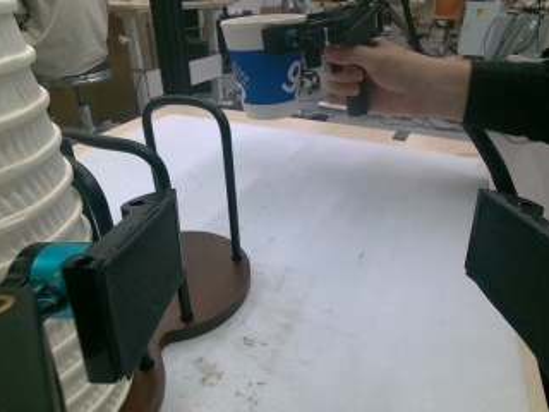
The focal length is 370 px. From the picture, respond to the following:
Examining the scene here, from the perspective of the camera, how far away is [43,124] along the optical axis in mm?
132

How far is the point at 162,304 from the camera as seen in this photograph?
0.092m

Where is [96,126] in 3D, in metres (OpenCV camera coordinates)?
(-1.088, -0.490, 2.331)

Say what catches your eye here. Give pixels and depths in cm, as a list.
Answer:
- held cup (266,66): 34.6 cm

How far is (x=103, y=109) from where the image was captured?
2.319 m

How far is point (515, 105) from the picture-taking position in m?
0.347

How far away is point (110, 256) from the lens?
71 mm

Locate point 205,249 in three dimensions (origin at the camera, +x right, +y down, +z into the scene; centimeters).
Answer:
(-5.6, 3.5, 30.3)

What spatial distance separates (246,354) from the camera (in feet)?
0.754

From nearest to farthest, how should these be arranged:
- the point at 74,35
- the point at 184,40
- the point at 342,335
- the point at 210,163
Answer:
the point at 342,335, the point at 210,163, the point at 184,40, the point at 74,35

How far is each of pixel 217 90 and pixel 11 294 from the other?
2899mm

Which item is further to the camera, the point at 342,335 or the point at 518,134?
the point at 518,134

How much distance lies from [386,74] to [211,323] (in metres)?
0.284

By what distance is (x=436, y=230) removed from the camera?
341 mm

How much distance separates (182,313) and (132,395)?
53 mm

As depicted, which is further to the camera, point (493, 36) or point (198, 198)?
point (493, 36)

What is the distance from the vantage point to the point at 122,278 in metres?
0.073

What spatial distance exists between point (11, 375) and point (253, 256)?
264mm
